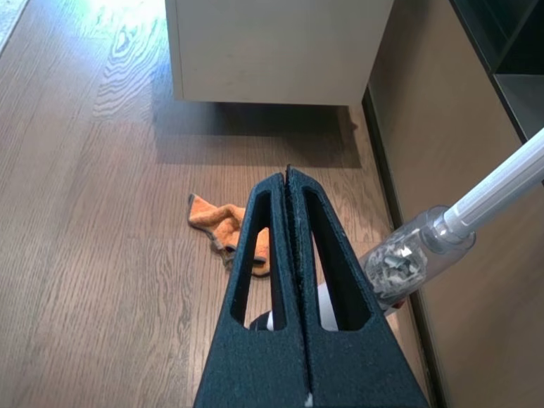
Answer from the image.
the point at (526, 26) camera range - 51.4 cm
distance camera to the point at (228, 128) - 101.1 cm
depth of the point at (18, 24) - 117.2 cm
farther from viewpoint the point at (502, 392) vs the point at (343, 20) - the point at (343, 20)
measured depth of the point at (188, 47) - 79.5 cm
